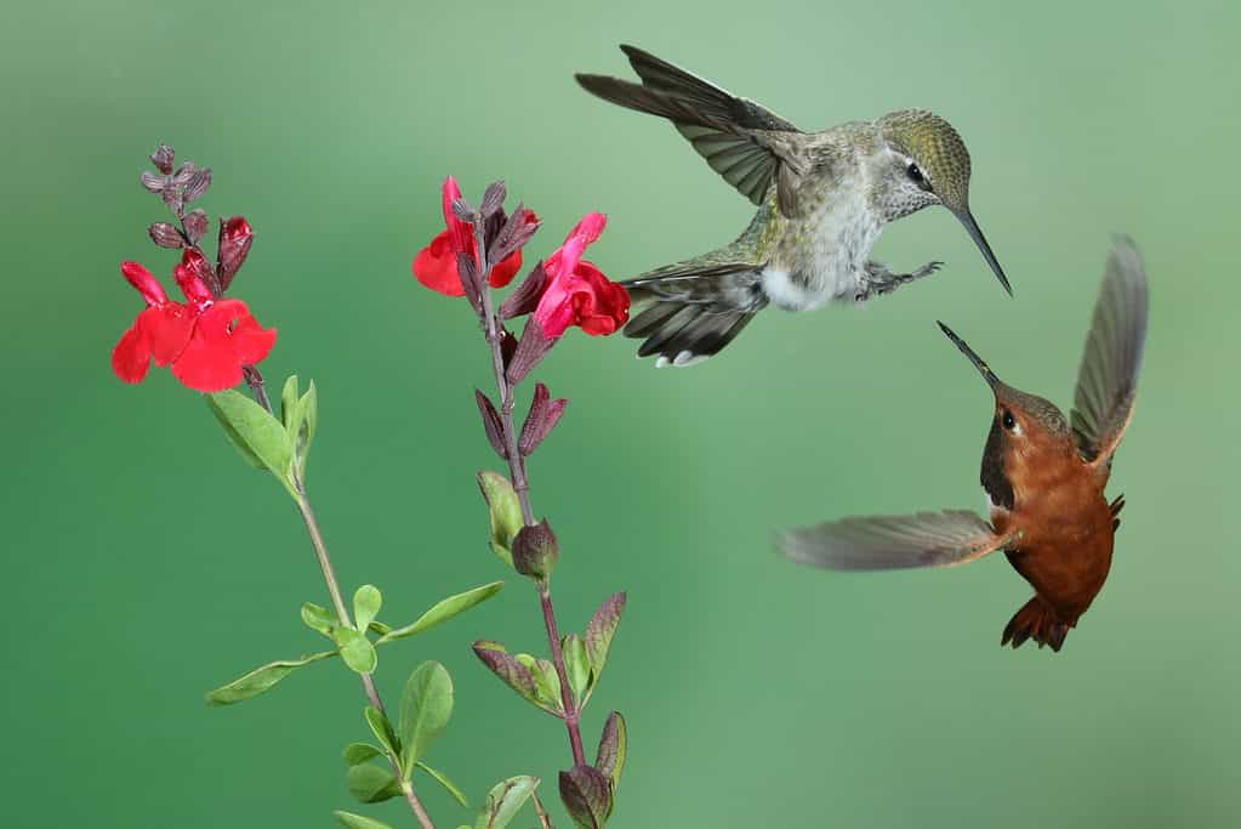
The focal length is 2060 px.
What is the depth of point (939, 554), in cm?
37.4
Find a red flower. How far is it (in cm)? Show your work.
Position in the image: (189, 331)
Opposite edges: (138, 317), (267, 353)
Size in the image = √((267 - 138)² + (353 - 317)²) = 134 px
True size ≈ 2.2 cm
Depth = focal length × true size / size in the image = 2060 × 2.2 / 134 = 33.8 cm
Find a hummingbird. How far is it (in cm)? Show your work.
Position in the image: (792, 206)
Opposite edges: (625, 284), (967, 176)
Size in the image = √((967 - 625)² + (284 - 176)²) = 359 px
True size ≈ 7.5 cm
Depth = focal length × true size / size in the image = 2060 × 7.5 / 359 = 43.0 cm
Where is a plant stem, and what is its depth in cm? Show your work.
Position in the image: (523, 486)
Opposite edges: (474, 221), (579, 765)
Size in the image = √((579 - 474)² + (765 - 221)²) = 554 px
True size ≈ 9.1 cm
Depth = focal length × true size / size in the image = 2060 × 9.1 / 554 = 33.8 cm
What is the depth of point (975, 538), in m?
0.383
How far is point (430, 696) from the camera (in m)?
0.350
